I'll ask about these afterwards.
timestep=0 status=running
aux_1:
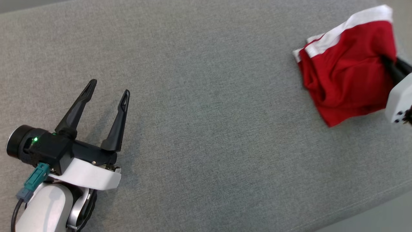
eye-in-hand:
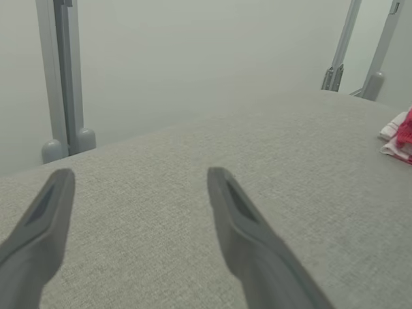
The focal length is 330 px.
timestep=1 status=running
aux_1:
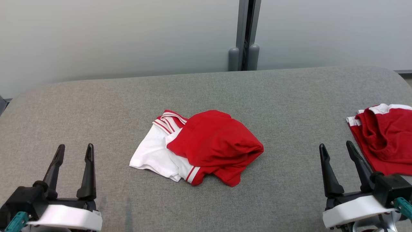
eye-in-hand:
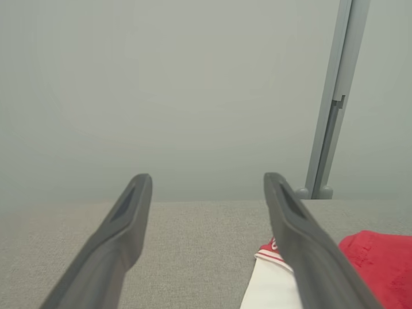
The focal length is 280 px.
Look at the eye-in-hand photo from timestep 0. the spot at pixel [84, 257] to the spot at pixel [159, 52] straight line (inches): 22.4
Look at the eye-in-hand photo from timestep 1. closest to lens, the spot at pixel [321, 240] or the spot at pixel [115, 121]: spot at pixel [321, 240]
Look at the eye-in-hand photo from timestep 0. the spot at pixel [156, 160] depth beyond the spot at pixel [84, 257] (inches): 4.9
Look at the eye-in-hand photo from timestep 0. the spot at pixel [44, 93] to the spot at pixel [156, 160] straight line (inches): 13.3
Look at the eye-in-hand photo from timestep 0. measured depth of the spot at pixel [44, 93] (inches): 21.4
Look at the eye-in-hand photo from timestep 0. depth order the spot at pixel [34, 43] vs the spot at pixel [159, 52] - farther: spot at pixel [159, 52]
